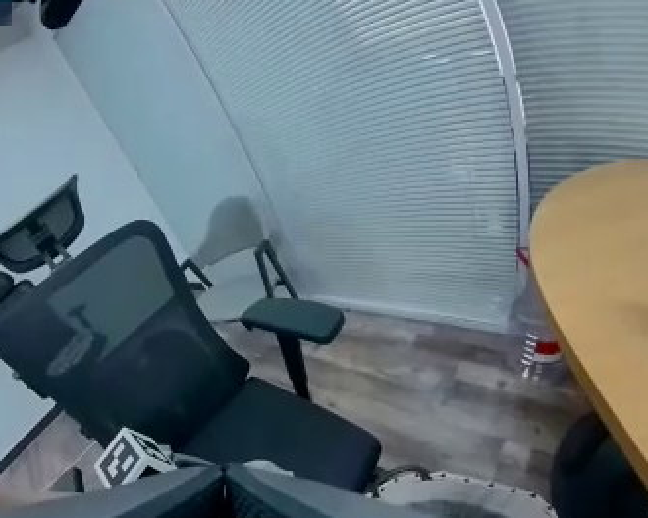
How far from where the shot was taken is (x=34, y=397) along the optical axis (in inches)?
49.61

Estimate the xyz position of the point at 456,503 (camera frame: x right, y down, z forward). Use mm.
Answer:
(335, 511, 536)

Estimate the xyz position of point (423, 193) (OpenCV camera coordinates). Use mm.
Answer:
(363, -242, 1140)

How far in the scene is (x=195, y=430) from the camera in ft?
2.212

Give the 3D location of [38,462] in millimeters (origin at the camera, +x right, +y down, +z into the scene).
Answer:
(-1811, 1289, 1047)

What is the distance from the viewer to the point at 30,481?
0.917 meters

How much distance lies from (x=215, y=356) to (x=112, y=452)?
0.520 m

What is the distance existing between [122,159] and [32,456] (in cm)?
230.6

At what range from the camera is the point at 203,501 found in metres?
0.070

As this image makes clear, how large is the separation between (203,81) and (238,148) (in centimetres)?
35.7

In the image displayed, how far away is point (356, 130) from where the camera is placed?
1128 mm

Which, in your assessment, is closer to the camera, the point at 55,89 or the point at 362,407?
the point at 362,407

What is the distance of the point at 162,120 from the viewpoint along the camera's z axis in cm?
150.4

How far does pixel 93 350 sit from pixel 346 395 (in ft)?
3.206

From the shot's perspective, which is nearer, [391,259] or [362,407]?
[362,407]

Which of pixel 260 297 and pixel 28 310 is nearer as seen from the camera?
pixel 28 310

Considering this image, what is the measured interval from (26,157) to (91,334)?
1836 millimetres

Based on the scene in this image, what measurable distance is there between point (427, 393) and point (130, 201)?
217.5 centimetres

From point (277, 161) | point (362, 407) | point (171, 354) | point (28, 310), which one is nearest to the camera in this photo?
point (28, 310)

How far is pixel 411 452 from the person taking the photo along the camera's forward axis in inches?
35.85

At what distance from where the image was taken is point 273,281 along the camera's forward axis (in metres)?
1.309

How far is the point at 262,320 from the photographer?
57.2cm

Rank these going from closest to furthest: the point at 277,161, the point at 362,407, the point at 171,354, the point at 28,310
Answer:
1. the point at 28,310
2. the point at 171,354
3. the point at 362,407
4. the point at 277,161
